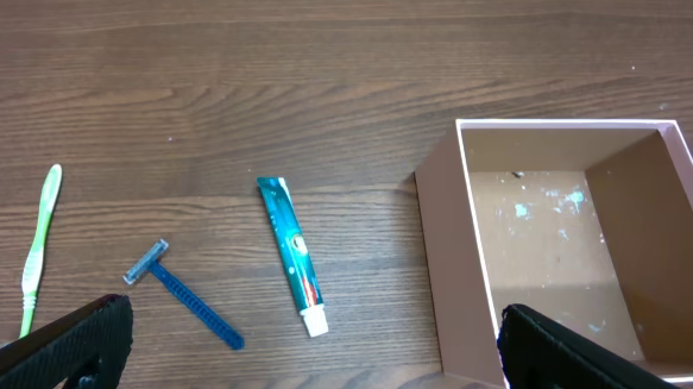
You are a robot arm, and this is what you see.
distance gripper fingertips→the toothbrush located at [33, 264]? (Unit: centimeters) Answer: 33.4 centimeters, roughly.
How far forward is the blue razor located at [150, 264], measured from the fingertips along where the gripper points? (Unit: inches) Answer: 7.6 inches from the fingertips.
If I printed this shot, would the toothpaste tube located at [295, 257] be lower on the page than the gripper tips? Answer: Nope.
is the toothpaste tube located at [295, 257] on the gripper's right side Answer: nope
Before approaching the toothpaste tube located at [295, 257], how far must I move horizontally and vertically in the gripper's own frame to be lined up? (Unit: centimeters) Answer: Go 1.5 centimeters to the left and 13.1 centimeters down.
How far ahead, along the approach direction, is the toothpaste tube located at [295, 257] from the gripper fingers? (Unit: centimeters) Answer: It's 19.5 centimeters.
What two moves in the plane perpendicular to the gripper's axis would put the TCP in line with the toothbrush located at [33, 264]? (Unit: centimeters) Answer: To center the toothbrush located at [33, 264] on the tool axis, the gripper moves 23.9 centimeters to the left and 13.6 centimeters down.
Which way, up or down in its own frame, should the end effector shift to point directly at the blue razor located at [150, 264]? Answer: In gripper coordinates, pointing straight at the blue razor located at [150, 264] requires the gripper to move down.
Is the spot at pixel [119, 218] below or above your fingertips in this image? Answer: In the image, the spot at pixel [119, 218] is above the fingertips.
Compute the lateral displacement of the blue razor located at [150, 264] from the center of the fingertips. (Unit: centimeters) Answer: Maybe 14.0 centimeters to the left.
